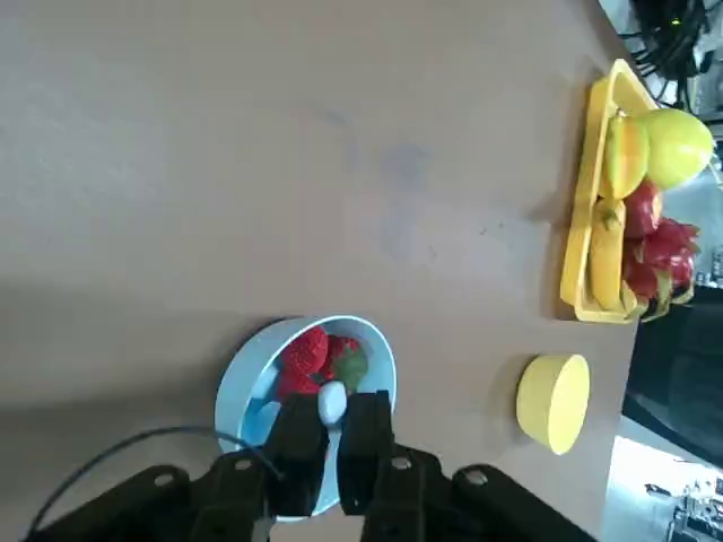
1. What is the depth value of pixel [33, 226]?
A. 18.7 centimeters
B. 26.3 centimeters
A.
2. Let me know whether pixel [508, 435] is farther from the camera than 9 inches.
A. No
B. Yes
B.
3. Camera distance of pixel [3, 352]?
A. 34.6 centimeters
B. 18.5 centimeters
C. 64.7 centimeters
B.
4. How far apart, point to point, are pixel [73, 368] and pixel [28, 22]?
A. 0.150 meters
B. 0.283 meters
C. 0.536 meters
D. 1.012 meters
A.
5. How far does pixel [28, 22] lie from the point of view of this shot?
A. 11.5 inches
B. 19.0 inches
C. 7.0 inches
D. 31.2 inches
C.
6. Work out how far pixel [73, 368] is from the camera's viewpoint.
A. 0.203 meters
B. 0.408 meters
A.
